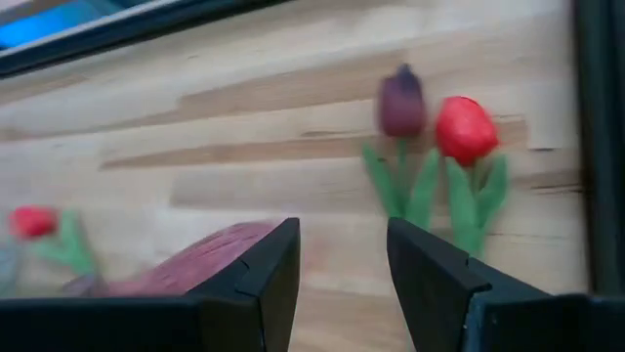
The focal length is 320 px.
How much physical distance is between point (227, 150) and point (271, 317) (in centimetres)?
24.8

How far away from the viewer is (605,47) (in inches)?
7.17

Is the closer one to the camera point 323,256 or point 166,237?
point 323,256

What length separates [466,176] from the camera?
0.672 ft

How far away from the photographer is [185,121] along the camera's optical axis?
31.7 cm

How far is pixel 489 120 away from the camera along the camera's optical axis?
0.197 meters

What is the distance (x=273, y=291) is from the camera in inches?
2.61

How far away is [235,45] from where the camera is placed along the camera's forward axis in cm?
30.0

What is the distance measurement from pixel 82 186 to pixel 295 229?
0.389 metres

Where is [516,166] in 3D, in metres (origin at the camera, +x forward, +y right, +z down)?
(0.207, 0.130, -0.006)

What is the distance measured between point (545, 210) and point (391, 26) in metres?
0.169

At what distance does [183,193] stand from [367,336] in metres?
0.213

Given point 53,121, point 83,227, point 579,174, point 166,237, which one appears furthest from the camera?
point 53,121

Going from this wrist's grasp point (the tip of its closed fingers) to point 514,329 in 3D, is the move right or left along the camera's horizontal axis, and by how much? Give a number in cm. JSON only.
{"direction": "right", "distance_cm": 1.9}

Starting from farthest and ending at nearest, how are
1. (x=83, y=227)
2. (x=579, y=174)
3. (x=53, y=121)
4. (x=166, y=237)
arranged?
(x=53, y=121) > (x=83, y=227) > (x=166, y=237) > (x=579, y=174)

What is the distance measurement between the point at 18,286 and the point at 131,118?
27.9 centimetres

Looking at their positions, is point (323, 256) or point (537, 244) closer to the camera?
point (537, 244)

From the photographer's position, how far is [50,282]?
1.252 feet

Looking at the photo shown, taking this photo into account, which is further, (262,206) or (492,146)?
(262,206)

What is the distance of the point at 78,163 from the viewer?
0.378 meters

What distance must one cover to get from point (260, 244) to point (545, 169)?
20.0 cm

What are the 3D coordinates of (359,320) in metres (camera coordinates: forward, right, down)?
(0.238, 0.031, 0.108)

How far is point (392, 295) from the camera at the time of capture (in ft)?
0.755

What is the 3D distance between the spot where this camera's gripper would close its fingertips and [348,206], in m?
0.139

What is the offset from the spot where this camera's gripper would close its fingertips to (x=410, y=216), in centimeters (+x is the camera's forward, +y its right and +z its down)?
(11.5, 5.5, 1.0)

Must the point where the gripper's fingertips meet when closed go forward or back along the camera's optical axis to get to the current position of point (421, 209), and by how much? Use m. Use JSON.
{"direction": "forward", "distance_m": 0.111}

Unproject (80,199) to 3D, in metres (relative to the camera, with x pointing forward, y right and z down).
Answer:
(0.371, -0.282, 0.028)
